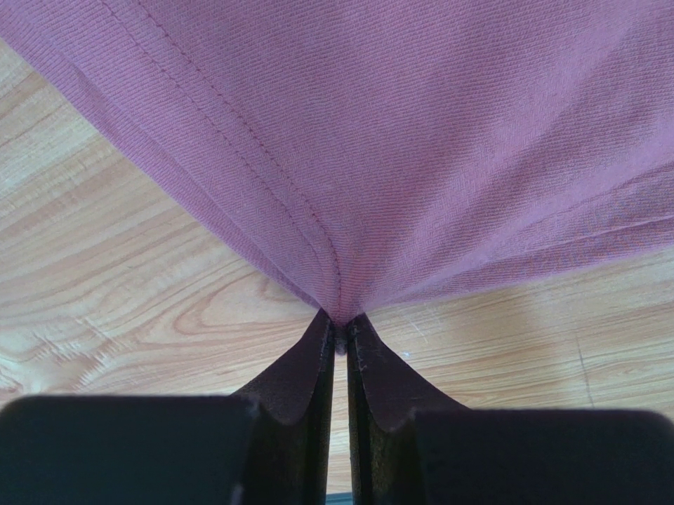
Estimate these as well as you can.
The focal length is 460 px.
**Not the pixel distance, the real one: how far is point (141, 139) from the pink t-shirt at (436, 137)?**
around 7.1 cm

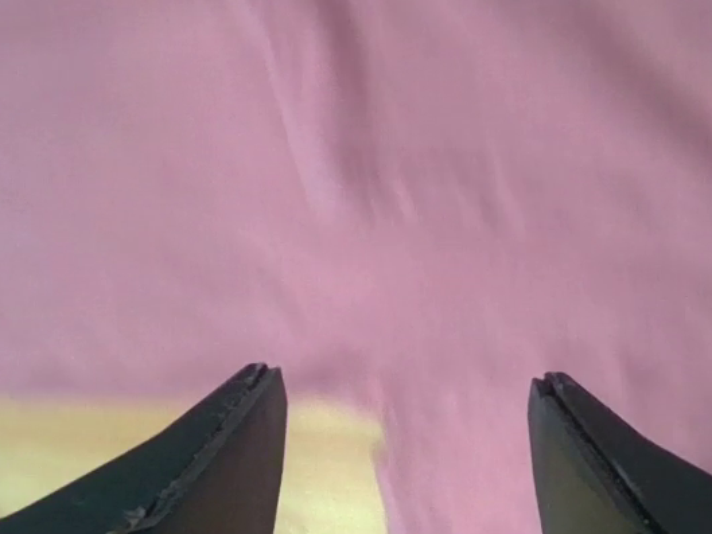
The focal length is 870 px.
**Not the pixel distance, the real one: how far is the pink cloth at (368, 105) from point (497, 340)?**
around 9.6 cm

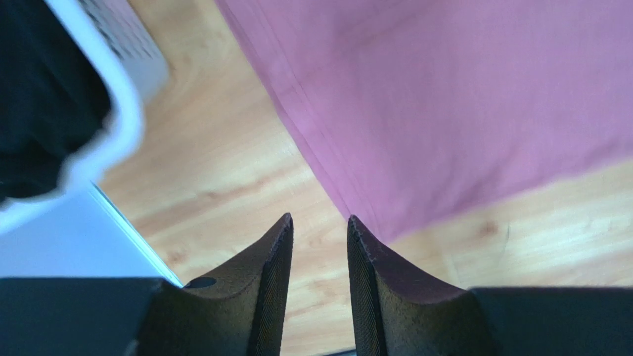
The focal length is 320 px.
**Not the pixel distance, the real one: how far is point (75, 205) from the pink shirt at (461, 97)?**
around 40.6 cm

